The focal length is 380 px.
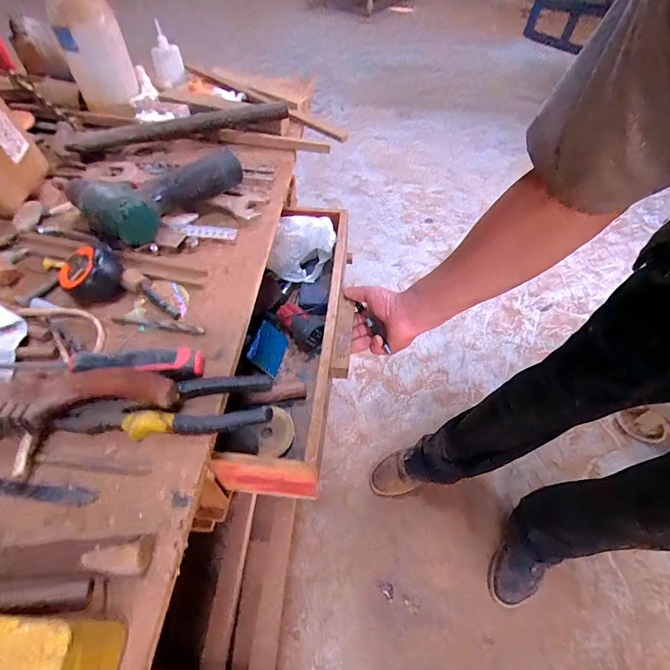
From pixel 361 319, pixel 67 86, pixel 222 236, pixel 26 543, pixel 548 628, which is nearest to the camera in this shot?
pixel 26 543

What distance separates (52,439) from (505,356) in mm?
1204

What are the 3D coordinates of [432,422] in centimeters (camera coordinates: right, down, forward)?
(28.1, 25.1, 108.2)

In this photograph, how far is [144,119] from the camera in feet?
1.920

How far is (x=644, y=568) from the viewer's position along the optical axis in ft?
2.900

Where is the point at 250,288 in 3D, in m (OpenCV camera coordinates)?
(-0.102, -0.057, 0.458)

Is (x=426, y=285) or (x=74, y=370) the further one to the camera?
(x=426, y=285)

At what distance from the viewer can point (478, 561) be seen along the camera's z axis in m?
0.888

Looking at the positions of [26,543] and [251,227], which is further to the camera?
[251,227]

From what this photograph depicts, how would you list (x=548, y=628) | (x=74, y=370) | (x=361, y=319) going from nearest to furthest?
1. (x=74, y=370)
2. (x=361, y=319)
3. (x=548, y=628)

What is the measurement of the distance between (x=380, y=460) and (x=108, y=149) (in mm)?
898

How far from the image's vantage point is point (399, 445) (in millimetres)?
1038

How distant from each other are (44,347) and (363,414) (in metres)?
0.827

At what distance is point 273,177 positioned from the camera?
1.922 ft

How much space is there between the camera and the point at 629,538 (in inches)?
24.92

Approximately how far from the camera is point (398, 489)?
948 mm

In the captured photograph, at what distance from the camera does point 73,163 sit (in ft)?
1.853

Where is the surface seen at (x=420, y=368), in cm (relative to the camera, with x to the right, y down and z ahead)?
(26.9, 10.6, 118.6)

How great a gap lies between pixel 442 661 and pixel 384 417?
541 millimetres

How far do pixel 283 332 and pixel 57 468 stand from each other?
0.359 meters

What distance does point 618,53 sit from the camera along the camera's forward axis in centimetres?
25.4

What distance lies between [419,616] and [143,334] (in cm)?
84.0

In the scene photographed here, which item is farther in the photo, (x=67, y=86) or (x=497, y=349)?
(x=497, y=349)
